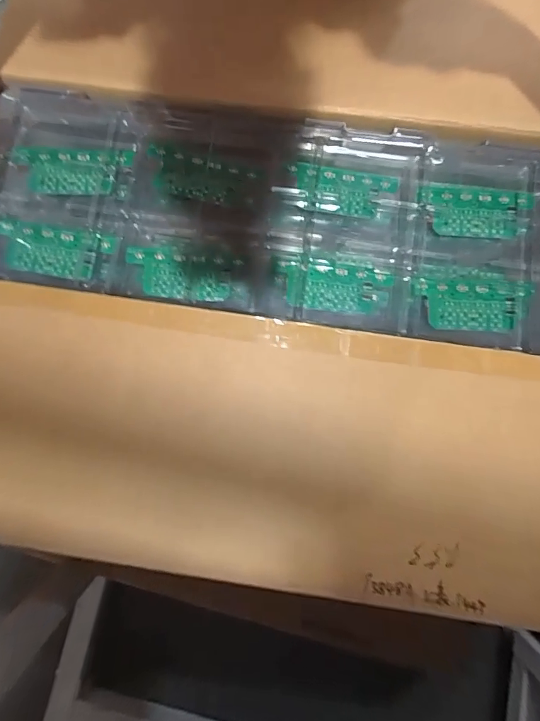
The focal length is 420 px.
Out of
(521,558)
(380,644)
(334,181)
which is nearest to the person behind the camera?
(521,558)

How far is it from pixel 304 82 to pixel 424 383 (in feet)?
1.14

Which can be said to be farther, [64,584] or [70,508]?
[64,584]

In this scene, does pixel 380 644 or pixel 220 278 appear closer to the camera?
pixel 220 278

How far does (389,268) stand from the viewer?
0.47 meters

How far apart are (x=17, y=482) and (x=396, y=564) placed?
374 mm

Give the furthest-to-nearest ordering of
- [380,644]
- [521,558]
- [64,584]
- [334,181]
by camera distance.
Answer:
[380,644], [64,584], [334,181], [521,558]

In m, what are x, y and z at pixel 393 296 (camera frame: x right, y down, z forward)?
(0.138, -0.078, 0.466)

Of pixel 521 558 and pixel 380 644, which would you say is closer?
pixel 521 558

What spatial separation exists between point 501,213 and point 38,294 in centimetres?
54.3

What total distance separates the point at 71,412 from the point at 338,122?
442 mm

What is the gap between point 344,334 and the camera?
16.38 inches

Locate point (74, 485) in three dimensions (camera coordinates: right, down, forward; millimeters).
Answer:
(-207, 123, 472)

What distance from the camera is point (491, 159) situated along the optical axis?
1.445 ft

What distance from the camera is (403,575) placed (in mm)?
421

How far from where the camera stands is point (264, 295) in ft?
1.50

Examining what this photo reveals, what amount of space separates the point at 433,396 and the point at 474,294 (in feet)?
0.43

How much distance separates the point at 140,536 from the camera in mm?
472

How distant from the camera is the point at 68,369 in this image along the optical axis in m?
0.49

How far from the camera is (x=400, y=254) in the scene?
452mm

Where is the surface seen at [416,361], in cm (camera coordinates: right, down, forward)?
(14.2, -0.6, 42.1)

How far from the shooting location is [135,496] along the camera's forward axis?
487 mm

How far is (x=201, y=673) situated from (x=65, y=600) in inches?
17.44
